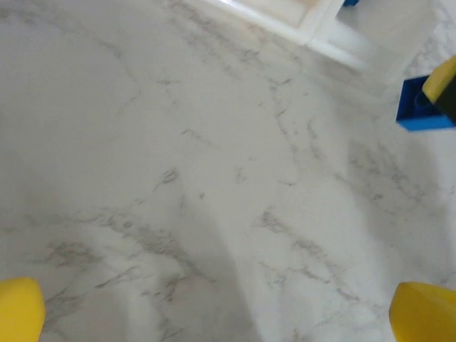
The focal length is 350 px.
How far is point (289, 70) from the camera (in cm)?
32.3
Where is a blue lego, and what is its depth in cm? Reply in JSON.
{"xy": [418, 115], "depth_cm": 21.9}
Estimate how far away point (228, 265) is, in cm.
24.9
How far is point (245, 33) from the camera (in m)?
0.304
